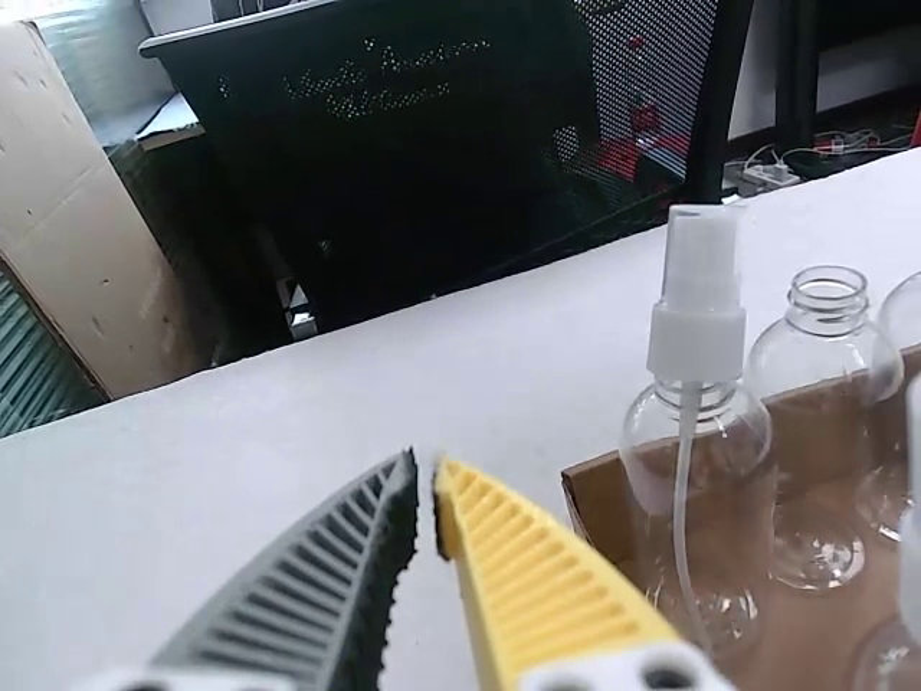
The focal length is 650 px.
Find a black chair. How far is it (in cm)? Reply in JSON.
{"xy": [432, 144], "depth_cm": 59.4}
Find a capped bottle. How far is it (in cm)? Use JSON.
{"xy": [694, 434], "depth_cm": 17.5}
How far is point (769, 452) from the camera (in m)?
0.178
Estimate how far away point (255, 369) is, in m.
0.457
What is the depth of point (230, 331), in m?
1.632
